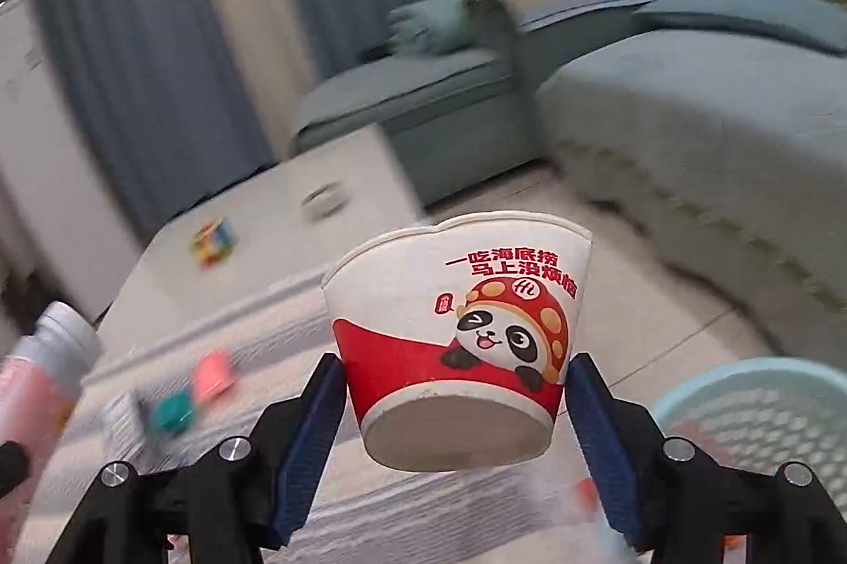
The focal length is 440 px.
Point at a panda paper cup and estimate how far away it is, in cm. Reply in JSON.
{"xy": [461, 336], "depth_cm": 10.3}
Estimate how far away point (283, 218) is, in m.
0.742
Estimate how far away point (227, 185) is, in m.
2.052
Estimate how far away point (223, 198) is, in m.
1.015
